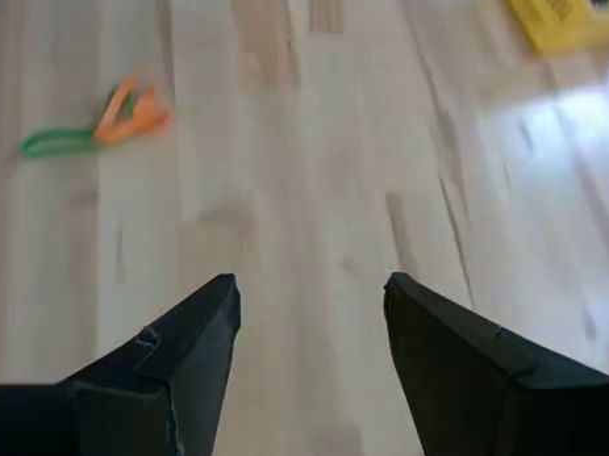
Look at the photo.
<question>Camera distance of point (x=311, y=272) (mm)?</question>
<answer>The distance between the lens and point (x=311, y=272) is 257 mm.</answer>
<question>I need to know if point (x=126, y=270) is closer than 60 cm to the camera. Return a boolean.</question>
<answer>true</answer>
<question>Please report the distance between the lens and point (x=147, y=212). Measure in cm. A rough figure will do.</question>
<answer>The depth of point (x=147, y=212) is 24 cm.</answer>
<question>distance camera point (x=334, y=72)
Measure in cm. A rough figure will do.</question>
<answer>Looking through the camera, point (x=334, y=72) is about 31 cm away.</answer>
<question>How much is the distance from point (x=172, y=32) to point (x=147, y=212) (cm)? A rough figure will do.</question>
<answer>As the crow flies, point (x=172, y=32) to point (x=147, y=212) is 13 cm.</answer>
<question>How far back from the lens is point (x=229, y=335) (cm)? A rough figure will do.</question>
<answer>Point (x=229, y=335) appears at a camera distance of 10 cm.</answer>
